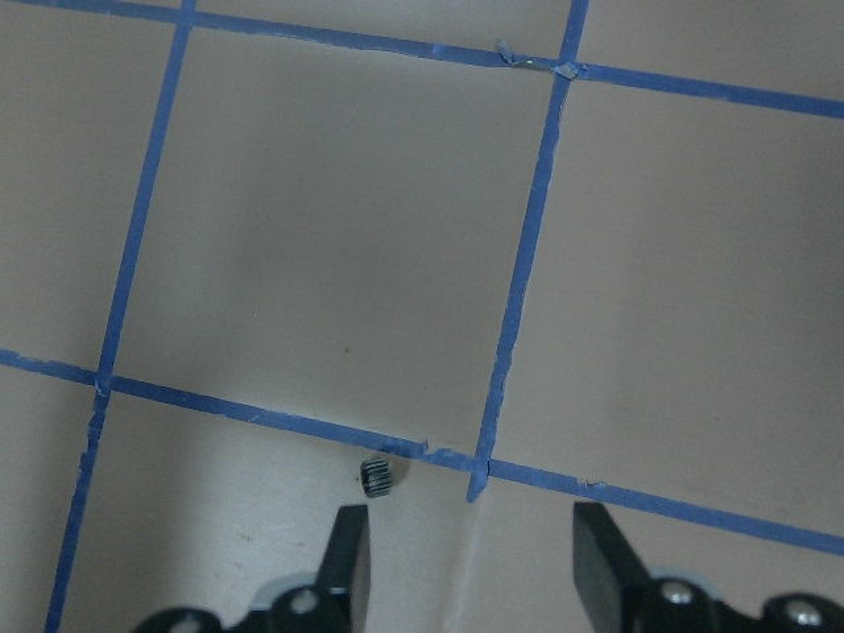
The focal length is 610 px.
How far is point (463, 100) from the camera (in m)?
0.37
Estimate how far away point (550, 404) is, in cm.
35.6
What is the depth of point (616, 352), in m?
0.35
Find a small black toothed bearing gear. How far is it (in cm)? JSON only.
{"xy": [376, 478], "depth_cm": 36.1}
